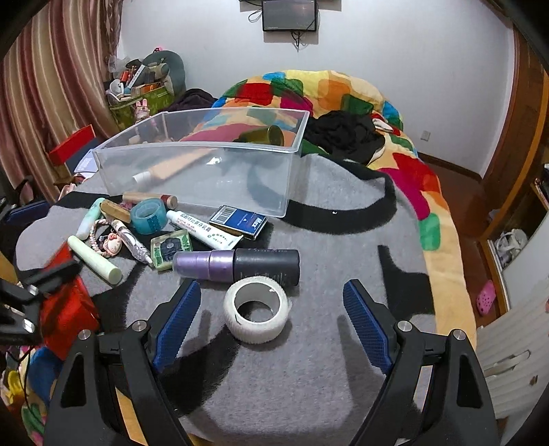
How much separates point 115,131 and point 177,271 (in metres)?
2.041

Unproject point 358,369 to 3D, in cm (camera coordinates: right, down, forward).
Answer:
(5.5, 8.8, 10.2)

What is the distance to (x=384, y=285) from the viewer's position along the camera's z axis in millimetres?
148

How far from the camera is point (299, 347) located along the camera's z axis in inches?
4.55

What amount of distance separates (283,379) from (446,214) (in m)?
0.496

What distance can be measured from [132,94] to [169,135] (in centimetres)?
162.4

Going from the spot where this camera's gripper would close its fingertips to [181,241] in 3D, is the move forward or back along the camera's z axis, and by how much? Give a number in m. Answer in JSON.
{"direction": "forward", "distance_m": 0.031}

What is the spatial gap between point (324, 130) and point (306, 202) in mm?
476

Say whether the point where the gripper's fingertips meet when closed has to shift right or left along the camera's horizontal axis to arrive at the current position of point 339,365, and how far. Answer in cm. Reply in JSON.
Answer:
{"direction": "right", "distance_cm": 4.2}

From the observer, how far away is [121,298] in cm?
13.0

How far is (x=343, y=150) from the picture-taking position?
58.0cm

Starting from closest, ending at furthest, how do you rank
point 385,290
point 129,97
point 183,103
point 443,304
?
point 385,290
point 443,304
point 183,103
point 129,97

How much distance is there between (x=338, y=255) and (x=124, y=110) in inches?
79.91

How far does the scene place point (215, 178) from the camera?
18.8 cm

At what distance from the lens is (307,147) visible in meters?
0.510

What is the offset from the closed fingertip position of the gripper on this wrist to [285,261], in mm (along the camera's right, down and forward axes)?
(9, -14, 7)

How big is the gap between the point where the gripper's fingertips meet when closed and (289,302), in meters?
0.022

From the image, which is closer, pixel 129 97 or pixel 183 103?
pixel 183 103

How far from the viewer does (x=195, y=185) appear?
0.198 metres

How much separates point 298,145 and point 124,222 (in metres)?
0.192

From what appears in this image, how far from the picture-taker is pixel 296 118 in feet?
0.889

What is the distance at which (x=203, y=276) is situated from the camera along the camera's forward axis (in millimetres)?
137

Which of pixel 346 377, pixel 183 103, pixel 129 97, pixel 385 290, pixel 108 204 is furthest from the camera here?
pixel 129 97

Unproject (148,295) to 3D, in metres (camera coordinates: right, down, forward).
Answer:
(-0.092, 0.051, 0.135)

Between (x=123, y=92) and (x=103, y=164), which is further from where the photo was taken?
(x=123, y=92)

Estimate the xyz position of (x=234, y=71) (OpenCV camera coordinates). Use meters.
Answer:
(-0.297, -1.293, 1.395)
